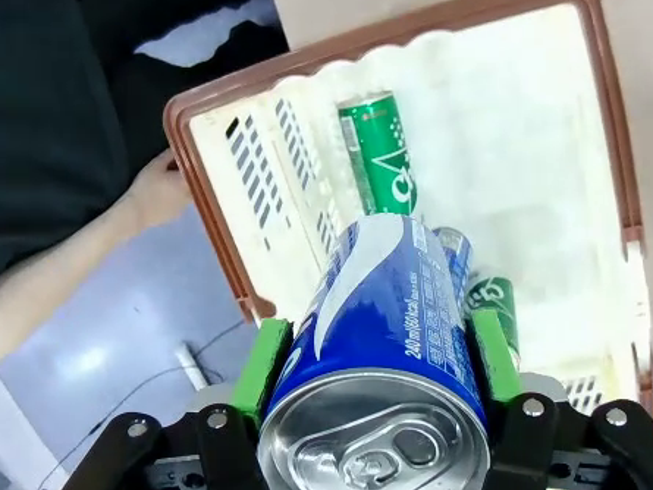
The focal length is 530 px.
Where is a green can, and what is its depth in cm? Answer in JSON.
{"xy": [379, 151], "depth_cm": 44.3}
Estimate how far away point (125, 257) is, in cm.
176.8
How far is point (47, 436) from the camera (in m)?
2.401
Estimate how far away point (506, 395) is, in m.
0.108
